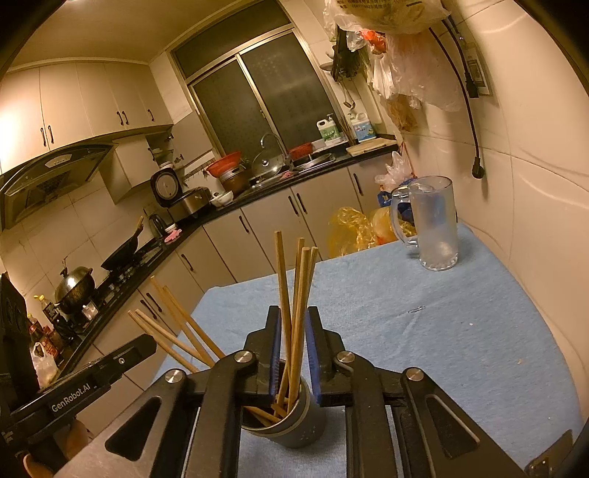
What's the z-distance of the cup near (294, 426) from the camera? Give it in cm. Digits only.
=> 15.7
Is the surface at (374, 174) less than 72 centimeters out from the lens? Write 1 for yes and 0 for no.
=> 0
Would the surface at (469, 284) be farther from the viewpoint than the surface at (358, 287)? Write 1 for yes and 0 for no.
=> 0
Report the depth value at the surface at (325, 171). Give it in cm. Digits only.
=> 123.8
From this vantage point, how far off is the surface at (371, 197)? Give it in cm. Digits only.
=> 126.0
Can you measure the cup near (294, 426) to the surface at (374, 174)? Give it in cm. Digits only.
=> 128.6
Tell me the distance from the viewpoint to the surface at (389, 360). Give it in cm. Digits only.
=> 24.8
Is the surface at (111, 243) less than 70 centimeters away from where the picture was taken? Write 1 for yes and 0 for no.
=> 0
